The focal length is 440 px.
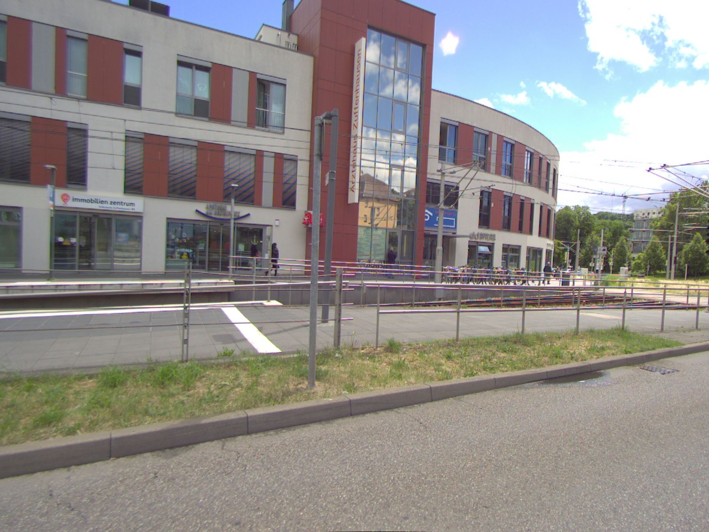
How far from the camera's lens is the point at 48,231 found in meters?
16.8

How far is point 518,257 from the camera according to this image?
117 feet

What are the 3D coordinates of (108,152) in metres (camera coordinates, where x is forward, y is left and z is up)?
(21.50, 11.64, 5.18)

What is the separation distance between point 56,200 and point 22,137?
289cm

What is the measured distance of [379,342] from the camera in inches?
251

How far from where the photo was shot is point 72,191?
20.9 metres

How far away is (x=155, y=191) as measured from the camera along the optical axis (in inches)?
881

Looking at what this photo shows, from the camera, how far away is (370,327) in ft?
24.6

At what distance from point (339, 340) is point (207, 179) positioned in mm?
19536

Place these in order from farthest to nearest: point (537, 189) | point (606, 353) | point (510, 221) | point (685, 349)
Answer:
point (537, 189) > point (510, 221) > point (685, 349) > point (606, 353)

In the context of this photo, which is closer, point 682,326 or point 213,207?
point 682,326

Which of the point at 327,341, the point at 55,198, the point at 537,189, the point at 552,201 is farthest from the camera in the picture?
the point at 552,201

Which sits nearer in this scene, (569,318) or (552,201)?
(569,318)

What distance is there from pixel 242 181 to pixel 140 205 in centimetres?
510

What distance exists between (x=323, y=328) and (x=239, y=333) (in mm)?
1341

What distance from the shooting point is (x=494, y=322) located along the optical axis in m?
8.67

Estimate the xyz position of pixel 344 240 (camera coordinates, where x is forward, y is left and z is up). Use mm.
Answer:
(25744, 526, 1411)

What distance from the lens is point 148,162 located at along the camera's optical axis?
72.7ft

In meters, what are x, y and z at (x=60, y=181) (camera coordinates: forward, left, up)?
(20.83, 13.40, 3.70)

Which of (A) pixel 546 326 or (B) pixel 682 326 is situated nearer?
(A) pixel 546 326

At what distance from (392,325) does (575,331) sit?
352cm

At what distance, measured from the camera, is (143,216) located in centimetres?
2223

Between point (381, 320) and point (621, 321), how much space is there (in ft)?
17.1
